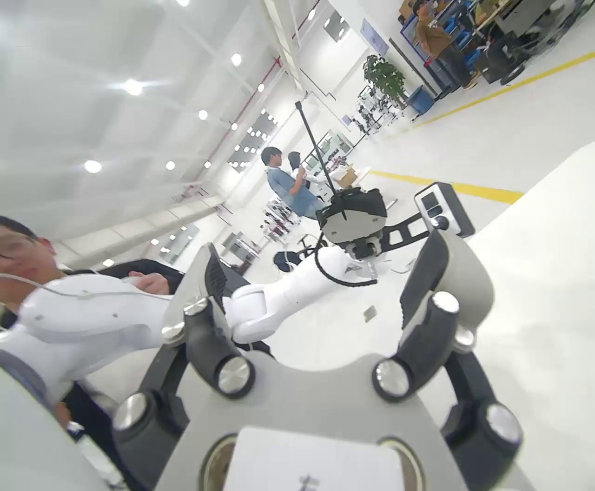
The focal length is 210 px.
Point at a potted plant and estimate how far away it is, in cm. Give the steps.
Location: (381, 74)
Edges: (366, 61), (404, 93)
Span in pixels = sqrt((404 - 366)^2 + (93 - 61)^2) = 50 px
Actual span: about 110.7 cm
Depth = focal length * actual span / span in pixels = 210 * 110.7 / 50 = 464.9 cm
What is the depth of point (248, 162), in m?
7.347
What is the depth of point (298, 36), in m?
6.095
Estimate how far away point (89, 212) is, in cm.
472.0
